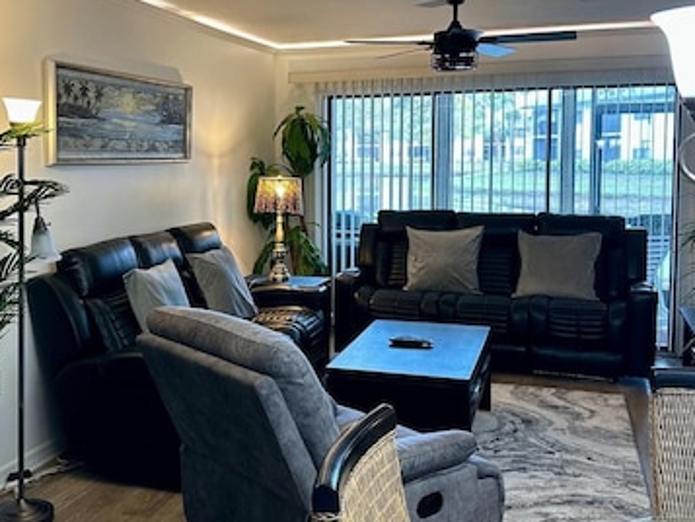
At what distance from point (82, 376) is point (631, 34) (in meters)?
4.97

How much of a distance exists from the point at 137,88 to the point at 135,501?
2.40 metres

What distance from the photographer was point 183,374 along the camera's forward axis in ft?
8.53

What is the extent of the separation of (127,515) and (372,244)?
138 inches

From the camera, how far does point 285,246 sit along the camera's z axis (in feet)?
22.8

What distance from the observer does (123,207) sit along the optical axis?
4831 mm

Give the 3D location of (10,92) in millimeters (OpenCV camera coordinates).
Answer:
(-1562, -783, 3768)

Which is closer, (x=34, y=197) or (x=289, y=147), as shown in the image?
(x=34, y=197)

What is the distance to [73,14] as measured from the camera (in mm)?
4239

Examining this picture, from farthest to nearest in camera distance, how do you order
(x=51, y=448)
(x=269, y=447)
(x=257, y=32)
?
(x=257, y=32), (x=51, y=448), (x=269, y=447)

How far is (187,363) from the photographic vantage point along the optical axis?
2.56 m

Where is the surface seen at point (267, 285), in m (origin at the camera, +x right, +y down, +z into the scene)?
(-0.56, 0.17, 5.88)

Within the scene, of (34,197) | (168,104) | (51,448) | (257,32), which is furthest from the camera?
(257,32)

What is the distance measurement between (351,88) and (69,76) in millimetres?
3480

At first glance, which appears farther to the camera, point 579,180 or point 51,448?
point 579,180

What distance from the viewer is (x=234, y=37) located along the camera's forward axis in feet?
21.0

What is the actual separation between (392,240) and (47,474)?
136 inches

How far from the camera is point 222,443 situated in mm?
2658

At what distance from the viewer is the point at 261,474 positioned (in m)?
2.57

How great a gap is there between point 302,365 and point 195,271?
2.65 metres

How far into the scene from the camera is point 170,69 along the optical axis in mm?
5341

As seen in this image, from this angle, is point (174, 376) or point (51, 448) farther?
point (51, 448)

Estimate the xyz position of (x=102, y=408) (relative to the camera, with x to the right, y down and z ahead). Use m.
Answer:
(-1.11, 0.67, 3.77)
